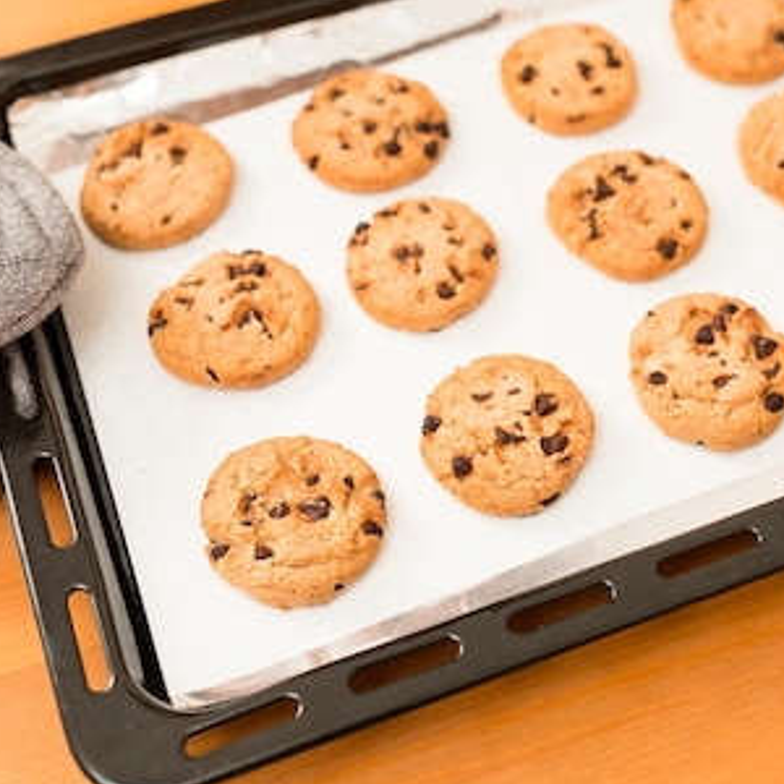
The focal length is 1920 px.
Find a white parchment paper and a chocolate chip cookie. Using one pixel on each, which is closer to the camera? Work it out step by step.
White parchment paper: at (521, 304), depth ≈ 81.3 cm
Chocolate chip cookie: at (294, 521), depth ≈ 72.8 cm
Compare the depths: 72.8 < 81.3
Closer to the camera: chocolate chip cookie
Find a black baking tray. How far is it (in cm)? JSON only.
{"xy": [623, 584], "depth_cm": 70.6}
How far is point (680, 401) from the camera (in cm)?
76.8
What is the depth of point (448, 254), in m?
0.801
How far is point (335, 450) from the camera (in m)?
0.755
